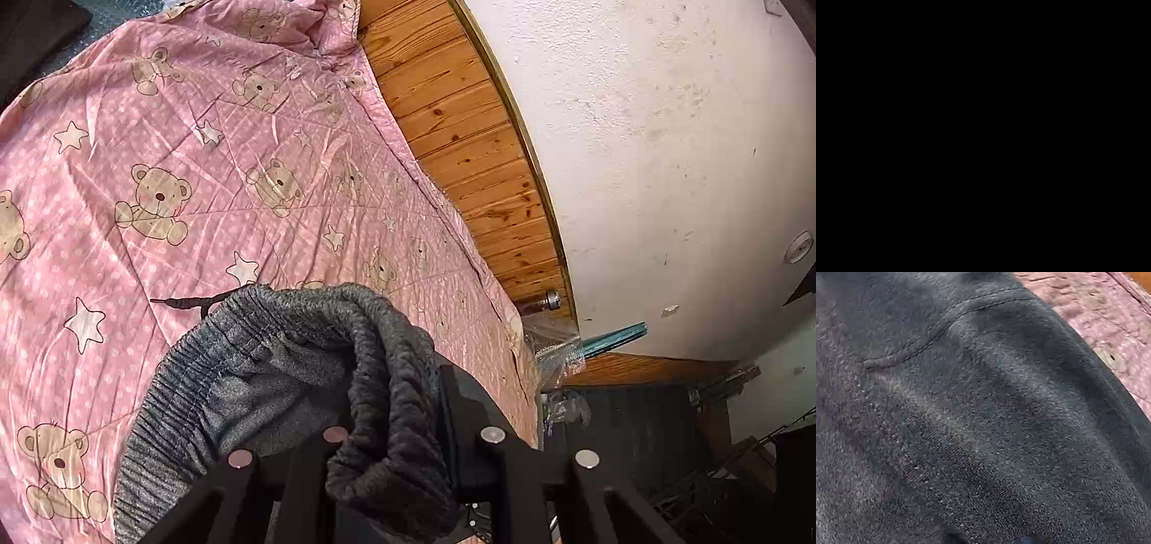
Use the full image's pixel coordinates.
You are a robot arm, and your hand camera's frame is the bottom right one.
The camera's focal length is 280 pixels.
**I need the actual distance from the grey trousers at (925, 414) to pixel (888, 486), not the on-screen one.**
Roughly 3.6 centimeters

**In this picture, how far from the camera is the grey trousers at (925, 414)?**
Roughly 12.5 centimeters

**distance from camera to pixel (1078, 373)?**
Roughly 16.4 centimeters

